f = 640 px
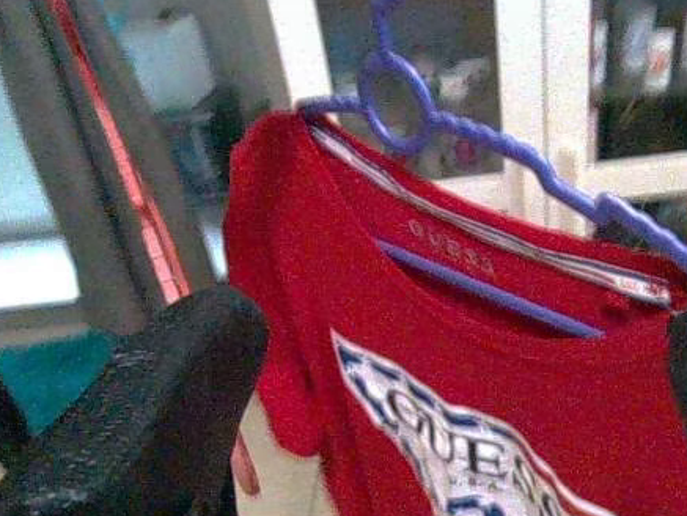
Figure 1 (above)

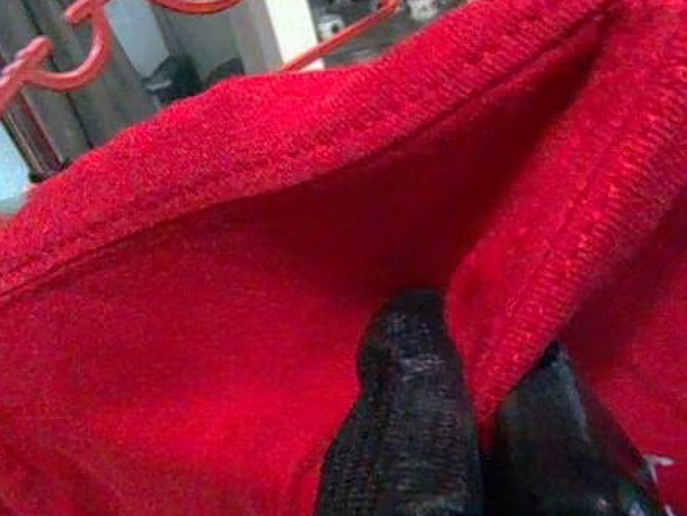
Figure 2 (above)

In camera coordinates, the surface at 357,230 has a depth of 90 mm.
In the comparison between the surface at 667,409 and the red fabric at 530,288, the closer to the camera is the red fabric at 530,288.
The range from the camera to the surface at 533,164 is 72 mm.
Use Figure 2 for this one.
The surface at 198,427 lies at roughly 107 mm from the camera.
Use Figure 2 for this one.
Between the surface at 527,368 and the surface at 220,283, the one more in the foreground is the surface at 527,368.
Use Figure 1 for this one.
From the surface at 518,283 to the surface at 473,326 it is 36 mm.
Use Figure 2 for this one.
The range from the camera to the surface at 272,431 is 103 mm.
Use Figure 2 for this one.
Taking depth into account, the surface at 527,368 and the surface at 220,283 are 52 mm apart.
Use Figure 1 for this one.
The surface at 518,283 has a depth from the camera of 267 mm.
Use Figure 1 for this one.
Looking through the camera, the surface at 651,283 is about 215 mm away.
